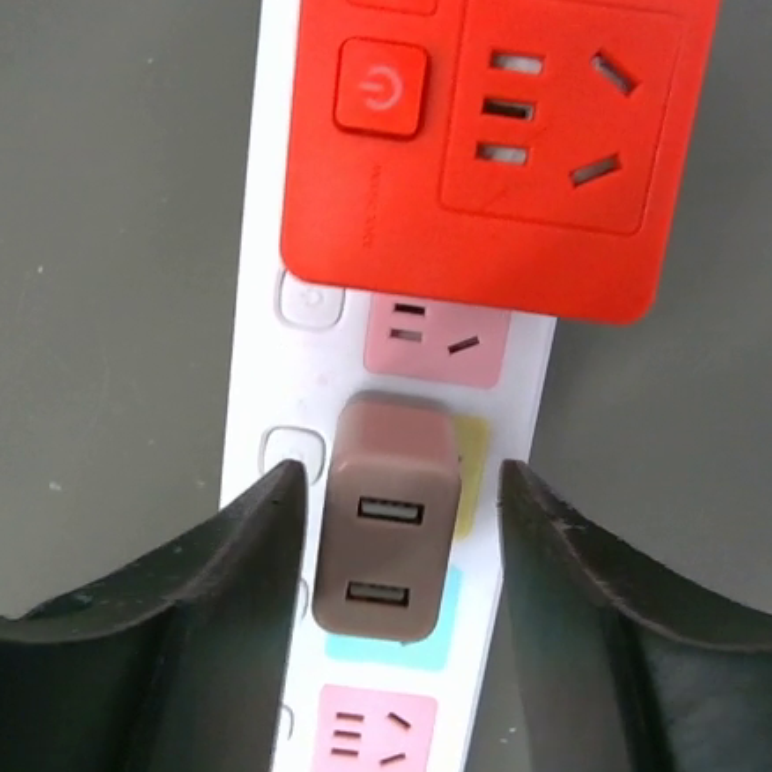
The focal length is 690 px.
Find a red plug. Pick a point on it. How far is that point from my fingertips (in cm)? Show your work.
Where the fingertips would meet: at (402, 473), depth ≈ 14.9 cm
Red plug: at (496, 101), depth ≈ 10.1 cm
Forward = object depth - fingertip depth = 10.1 - 14.9 = -4.8 cm
Right of the fingertips ≈ 1.5 cm
Down from the fingertips ≈ -6.1 cm
Total distance = sqrt(forward^2 + right^2 + down^2) = sqrt((-4.8)^2 + 1.5^2 + (-6.1)^2) = 7.9 cm
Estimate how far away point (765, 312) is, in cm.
19.7
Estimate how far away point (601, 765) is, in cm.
7.4
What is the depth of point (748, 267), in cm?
19.3
